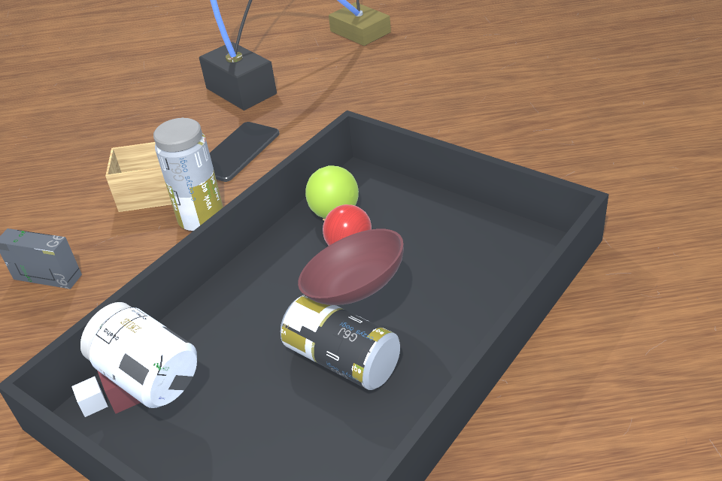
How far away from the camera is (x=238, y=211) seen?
1.031 metres

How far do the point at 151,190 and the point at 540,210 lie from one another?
0.540m

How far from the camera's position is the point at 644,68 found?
1331 millimetres

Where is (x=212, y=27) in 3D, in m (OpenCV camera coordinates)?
(-0.294, -0.422, 1.593)

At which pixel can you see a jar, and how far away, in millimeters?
(187, 171), 1038 millimeters

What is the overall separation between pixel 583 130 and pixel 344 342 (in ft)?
1.893

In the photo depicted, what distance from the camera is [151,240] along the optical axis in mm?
1103

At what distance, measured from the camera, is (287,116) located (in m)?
1.315

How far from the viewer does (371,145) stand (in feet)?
3.826

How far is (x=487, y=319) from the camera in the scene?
0.934 meters

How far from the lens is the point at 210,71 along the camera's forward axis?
1.361 m

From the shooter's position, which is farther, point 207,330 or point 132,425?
point 207,330

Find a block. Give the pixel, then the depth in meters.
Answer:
(89, 396), 0.866 meters

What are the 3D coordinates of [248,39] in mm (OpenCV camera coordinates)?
(-215, -385, 1539)

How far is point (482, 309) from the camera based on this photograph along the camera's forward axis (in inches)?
37.29

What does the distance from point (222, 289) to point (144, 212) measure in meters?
0.222

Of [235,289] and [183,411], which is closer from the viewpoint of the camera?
[183,411]

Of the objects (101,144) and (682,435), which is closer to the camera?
(682,435)

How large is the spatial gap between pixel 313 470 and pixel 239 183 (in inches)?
20.25
